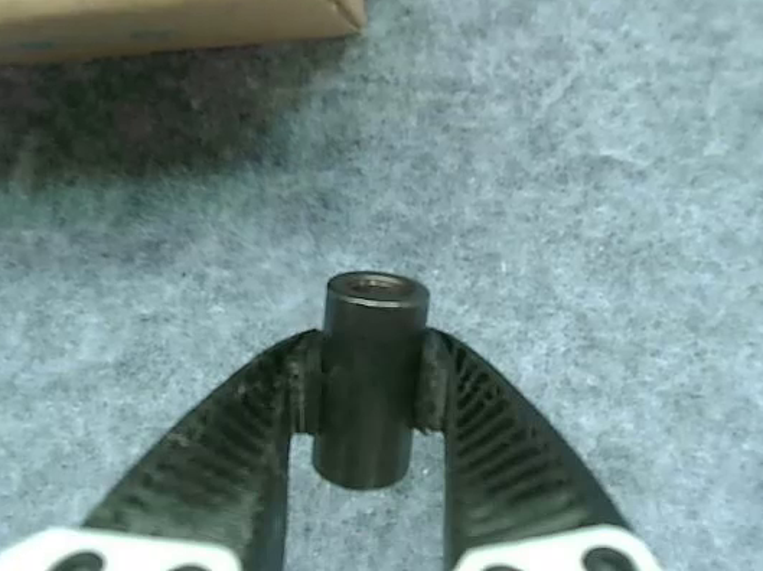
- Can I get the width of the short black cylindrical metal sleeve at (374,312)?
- 17 mm
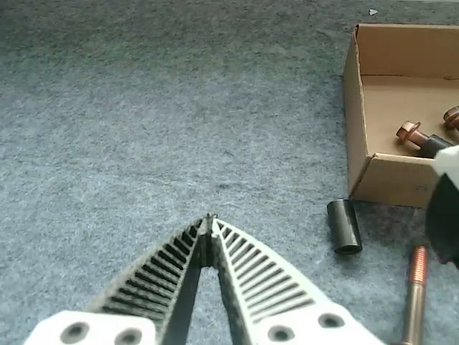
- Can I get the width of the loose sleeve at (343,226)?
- 17 mm
